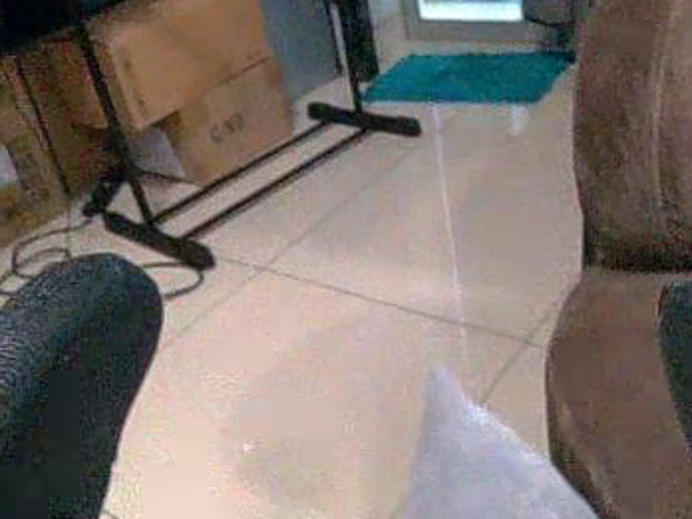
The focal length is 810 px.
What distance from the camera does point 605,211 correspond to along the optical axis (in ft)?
2.301

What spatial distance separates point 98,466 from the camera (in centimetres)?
8.3

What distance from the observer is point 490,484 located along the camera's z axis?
0.559 m

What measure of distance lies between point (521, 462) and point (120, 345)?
20.59 inches

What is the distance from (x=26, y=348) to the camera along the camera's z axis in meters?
0.073

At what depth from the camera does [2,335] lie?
7.3 cm

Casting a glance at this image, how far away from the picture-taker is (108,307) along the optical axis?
0.084 m

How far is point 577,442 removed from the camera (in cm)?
59.9

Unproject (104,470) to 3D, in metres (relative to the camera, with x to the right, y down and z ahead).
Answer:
(-0.025, 0.022, 0.085)

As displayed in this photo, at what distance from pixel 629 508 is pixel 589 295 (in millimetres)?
223

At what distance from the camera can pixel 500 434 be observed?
0.601m

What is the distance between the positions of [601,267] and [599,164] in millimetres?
114

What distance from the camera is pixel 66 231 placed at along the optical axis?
72.91 inches

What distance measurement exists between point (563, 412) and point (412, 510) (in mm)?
138

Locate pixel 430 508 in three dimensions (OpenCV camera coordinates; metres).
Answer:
(0.062, 0.180, 0.588)

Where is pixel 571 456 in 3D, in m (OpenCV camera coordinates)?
(0.169, 0.147, 0.606)

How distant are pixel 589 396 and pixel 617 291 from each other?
128 mm
